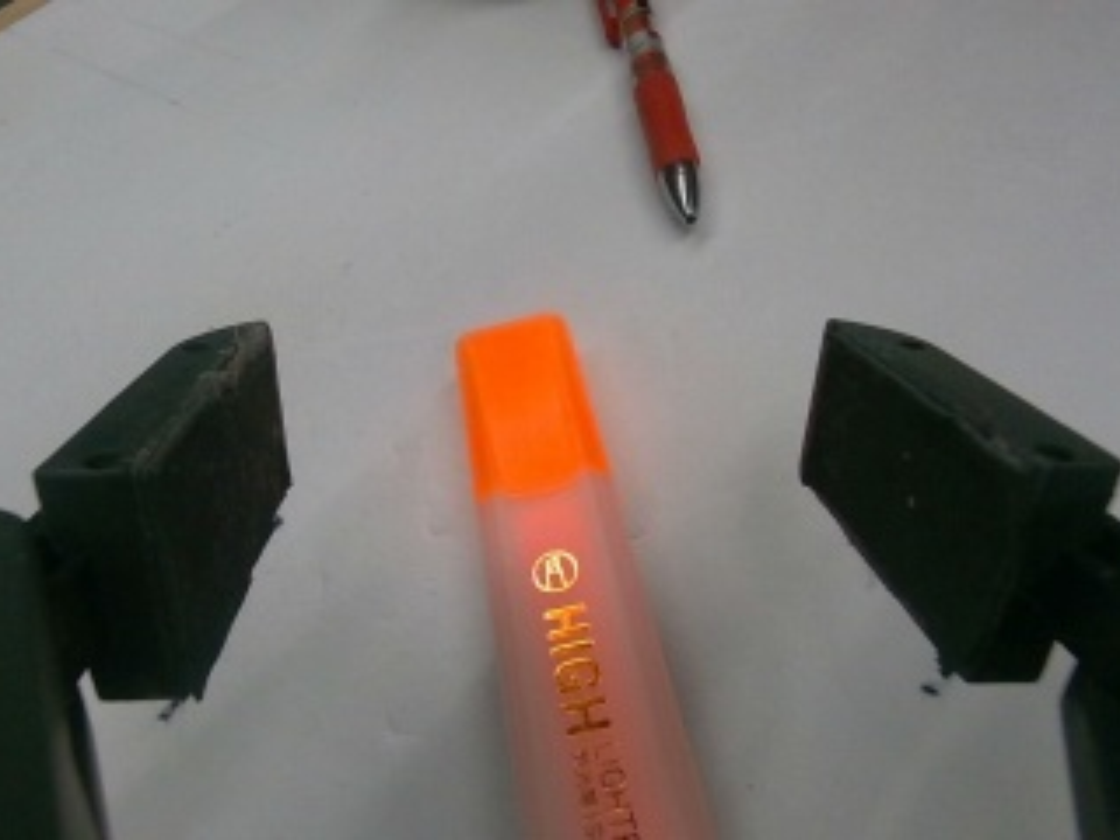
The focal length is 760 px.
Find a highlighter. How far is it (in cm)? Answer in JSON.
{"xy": [554, 526], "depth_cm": 12.2}
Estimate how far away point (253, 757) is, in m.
0.124
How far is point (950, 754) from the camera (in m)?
0.104
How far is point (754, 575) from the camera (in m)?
0.125
